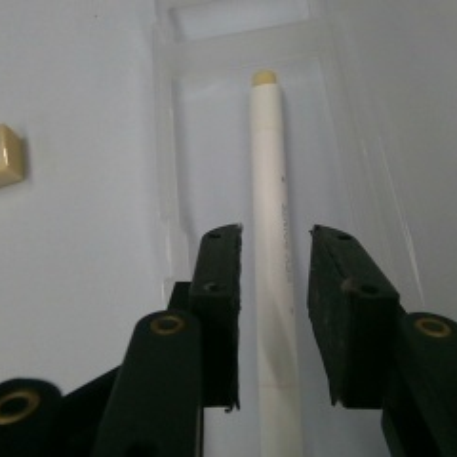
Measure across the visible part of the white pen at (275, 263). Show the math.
Actual span ≈ 1.2 cm
Endpoints: (256, 264), (290, 263)
Span in pixels = √((290 − 256)² + (264 − 263)²) = 34 px
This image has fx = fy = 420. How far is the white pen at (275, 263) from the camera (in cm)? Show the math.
Depth = focal length × actual span ÷ span in pixels = 420 × 1.2 ÷ 34 = 14.8 cm
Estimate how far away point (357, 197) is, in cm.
15.7
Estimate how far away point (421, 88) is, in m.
0.168
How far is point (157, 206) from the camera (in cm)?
16.6
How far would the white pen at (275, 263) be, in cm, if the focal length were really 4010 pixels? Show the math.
Depth = focal length × actual span ÷ span in pixels = 4010 × 1.2 ÷ 34 = 141.5 cm
